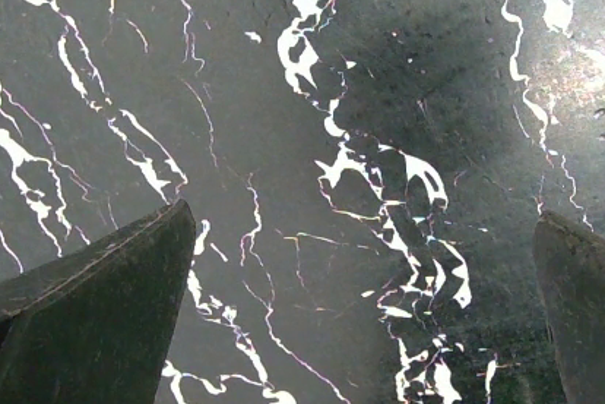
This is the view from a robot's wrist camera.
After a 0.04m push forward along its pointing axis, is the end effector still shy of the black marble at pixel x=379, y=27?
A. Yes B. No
A
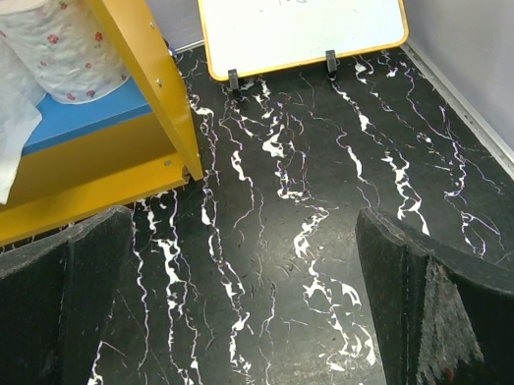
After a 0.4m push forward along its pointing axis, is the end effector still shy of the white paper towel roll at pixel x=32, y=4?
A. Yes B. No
B
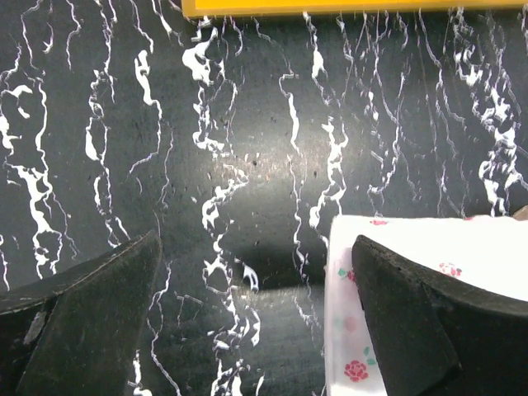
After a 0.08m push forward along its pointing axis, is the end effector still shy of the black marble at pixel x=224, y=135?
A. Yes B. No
A
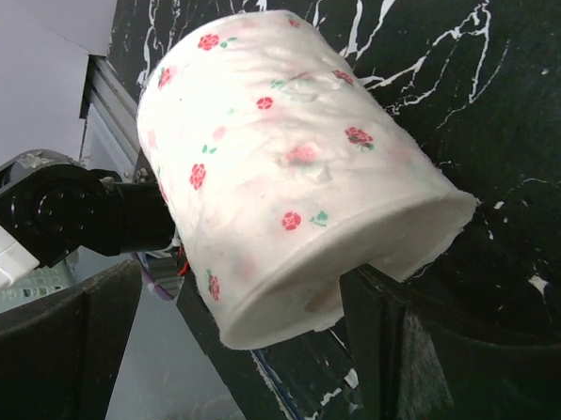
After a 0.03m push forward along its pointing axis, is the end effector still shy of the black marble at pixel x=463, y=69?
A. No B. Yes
B
